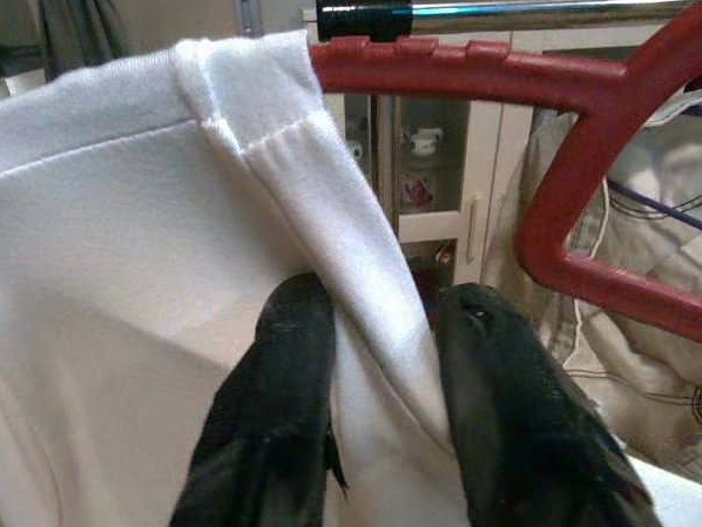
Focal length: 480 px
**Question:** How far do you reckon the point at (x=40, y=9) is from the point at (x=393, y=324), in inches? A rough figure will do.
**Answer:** 47 in

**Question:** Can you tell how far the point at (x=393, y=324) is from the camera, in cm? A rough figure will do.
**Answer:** 8 cm

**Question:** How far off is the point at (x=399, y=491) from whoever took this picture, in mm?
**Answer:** 88 mm

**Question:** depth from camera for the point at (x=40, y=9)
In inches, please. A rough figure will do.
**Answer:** 37 in

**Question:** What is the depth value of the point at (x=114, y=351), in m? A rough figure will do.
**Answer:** 0.11 m

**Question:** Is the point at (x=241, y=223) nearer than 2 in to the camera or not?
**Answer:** No

